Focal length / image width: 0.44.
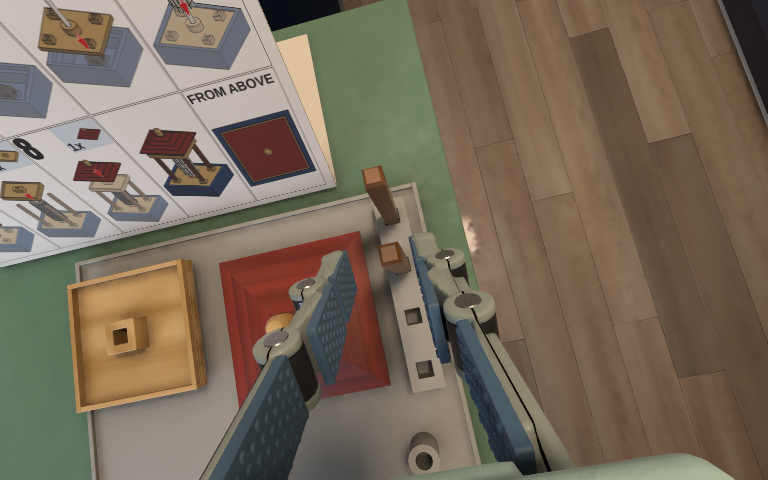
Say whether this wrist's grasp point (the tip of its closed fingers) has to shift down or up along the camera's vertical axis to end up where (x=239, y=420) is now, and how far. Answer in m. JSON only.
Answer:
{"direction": "down", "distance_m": 0.024}

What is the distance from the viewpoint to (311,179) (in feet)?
1.234

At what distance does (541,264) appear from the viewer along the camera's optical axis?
1183 millimetres

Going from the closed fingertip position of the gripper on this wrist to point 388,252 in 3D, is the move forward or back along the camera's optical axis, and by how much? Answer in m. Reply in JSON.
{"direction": "forward", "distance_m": 0.044}

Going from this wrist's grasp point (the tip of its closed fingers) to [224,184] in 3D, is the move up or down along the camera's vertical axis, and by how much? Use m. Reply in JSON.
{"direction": "up", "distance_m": 0.077}

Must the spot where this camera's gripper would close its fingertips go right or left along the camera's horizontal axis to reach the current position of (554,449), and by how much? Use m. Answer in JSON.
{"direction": "right", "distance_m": 0.034}

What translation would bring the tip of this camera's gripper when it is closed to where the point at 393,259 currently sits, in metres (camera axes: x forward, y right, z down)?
(0.043, 0.007, -0.008)

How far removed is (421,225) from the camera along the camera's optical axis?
36.6 cm

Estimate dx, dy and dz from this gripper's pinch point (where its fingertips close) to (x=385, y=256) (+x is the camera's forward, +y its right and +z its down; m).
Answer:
(0.043, 0.002, -0.009)

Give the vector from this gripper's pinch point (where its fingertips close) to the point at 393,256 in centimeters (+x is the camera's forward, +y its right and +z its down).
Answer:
(4.3, 0.7, -1.0)

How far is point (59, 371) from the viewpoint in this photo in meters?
0.402

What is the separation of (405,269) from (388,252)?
94 mm

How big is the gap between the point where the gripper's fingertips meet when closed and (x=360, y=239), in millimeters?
197

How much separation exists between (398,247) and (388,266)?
0.70 inches

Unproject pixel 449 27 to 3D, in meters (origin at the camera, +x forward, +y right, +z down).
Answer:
(1.328, 0.247, -0.801)

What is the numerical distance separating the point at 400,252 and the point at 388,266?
0.014 metres

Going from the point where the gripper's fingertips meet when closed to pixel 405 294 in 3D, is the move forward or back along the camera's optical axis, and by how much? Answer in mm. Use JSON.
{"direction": "forward", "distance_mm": 173}

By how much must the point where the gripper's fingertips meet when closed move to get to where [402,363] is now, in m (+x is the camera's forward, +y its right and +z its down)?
(0.185, 0.020, 0.105)

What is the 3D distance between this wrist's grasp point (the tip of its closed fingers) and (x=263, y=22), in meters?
0.216

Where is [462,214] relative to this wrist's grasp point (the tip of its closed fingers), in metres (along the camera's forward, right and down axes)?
(1.064, 0.276, -0.109)
